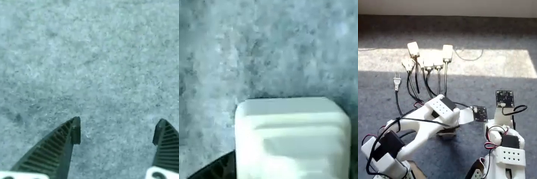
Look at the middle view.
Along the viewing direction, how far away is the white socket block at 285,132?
103 mm, roughly.
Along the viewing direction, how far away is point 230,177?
115 mm, roughly.
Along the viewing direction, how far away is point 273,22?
106 mm, roughly.
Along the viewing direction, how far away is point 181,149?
122 mm, roughly.
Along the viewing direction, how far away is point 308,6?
104 mm, roughly.
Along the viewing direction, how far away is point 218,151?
122 mm, roughly.
